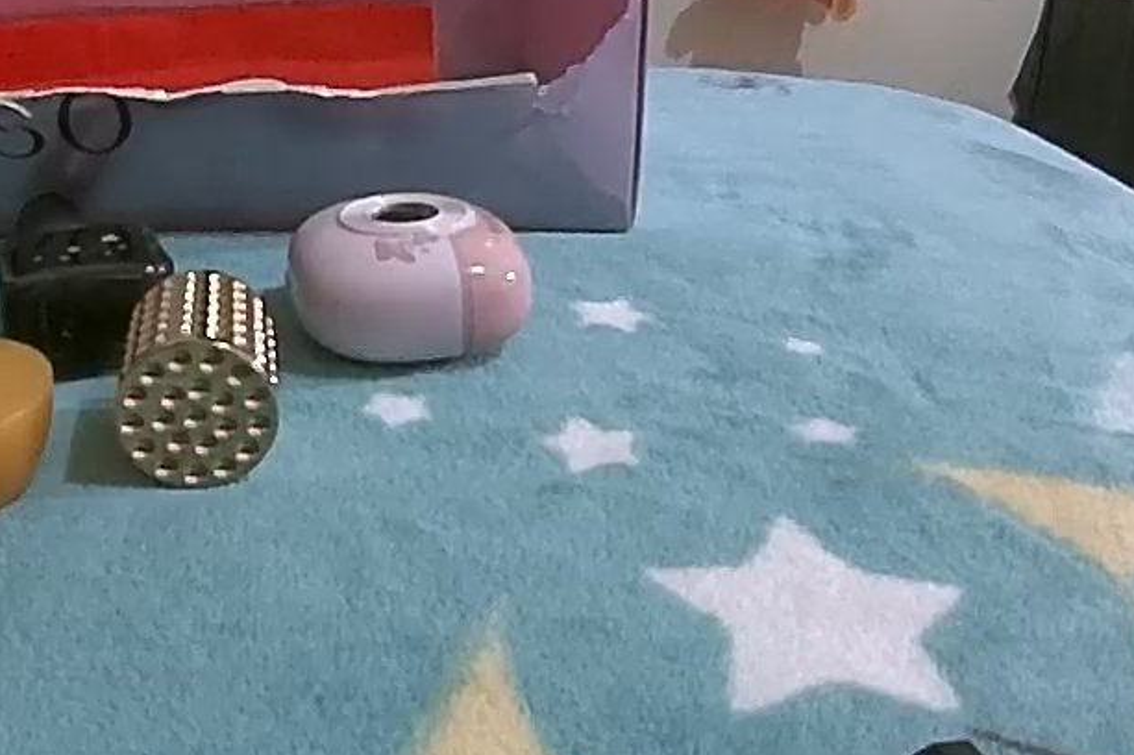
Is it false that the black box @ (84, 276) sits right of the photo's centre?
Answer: yes
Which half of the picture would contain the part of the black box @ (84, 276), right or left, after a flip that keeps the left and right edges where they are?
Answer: left
